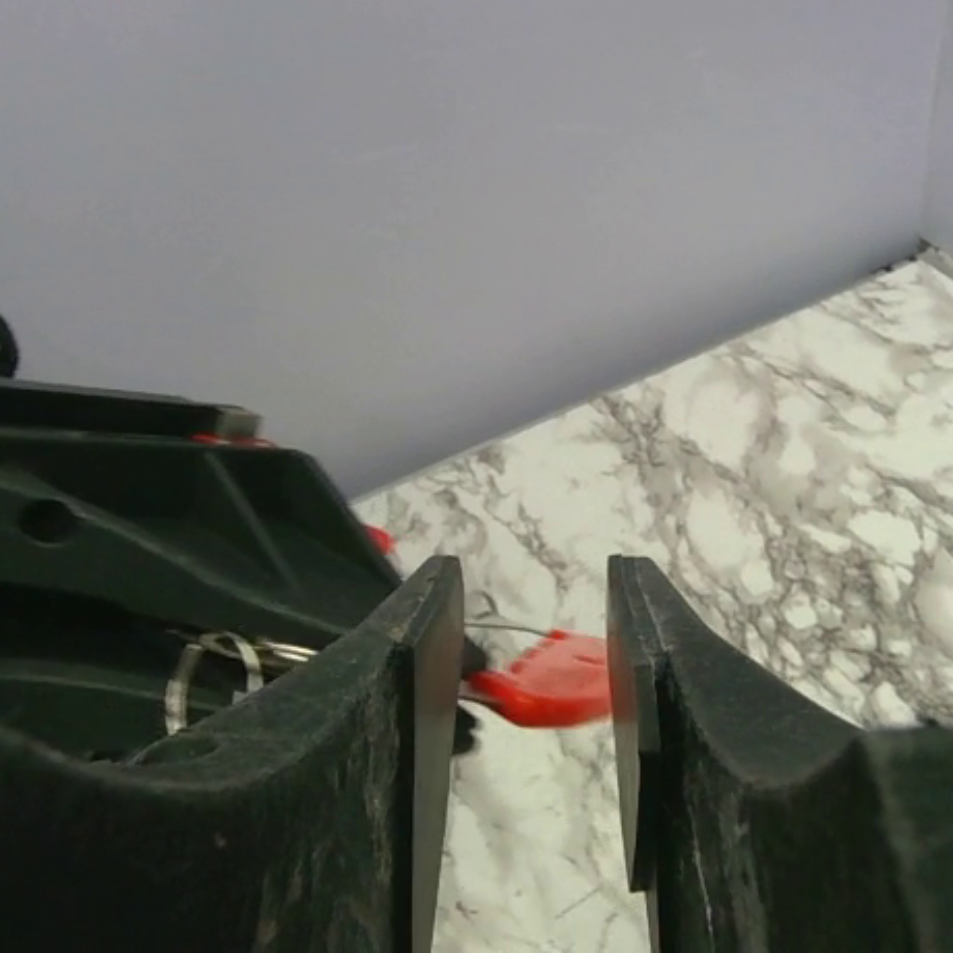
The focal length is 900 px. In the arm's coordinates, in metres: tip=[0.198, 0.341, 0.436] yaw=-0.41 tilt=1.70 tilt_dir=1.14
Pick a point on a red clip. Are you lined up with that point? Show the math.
Red clip: pixel (543, 692)
Going straight down, the gripper lands at: (568, 687)
Error right in the picture ~ -0.004 m
Error up in the picture ~ -0.003 m
Picture right, in the arm's axes = (cos(yaw), sin(yaw)) = (cos(-0.41), sin(-0.41)) = (0.917, -0.399)
Picture up, in the arm's axes = (-sin(yaw), cos(yaw)) = (0.399, 0.917)
Move = error right * picture right + error up * picture up = -0.004 * (0.917, -0.399) + (-0.003) * (0.399, 0.917) = (-0.005, -0.001) m
New position = tip + move = (0.198, 0.341) + (-0.005, -0.001) = (0.193, 0.340) m
Distance to move = sqrt((-0.005)**2 + (-0.001)**2) = 0.005 m
Lined up (within 0.02 m)? 0.005 < 0.02, so yes
